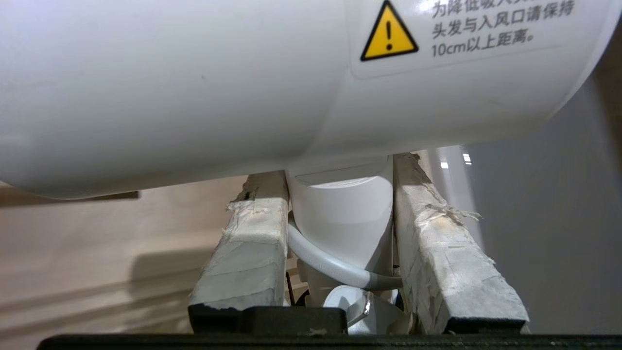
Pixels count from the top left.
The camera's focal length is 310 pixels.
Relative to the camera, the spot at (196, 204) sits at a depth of 21.3 in.
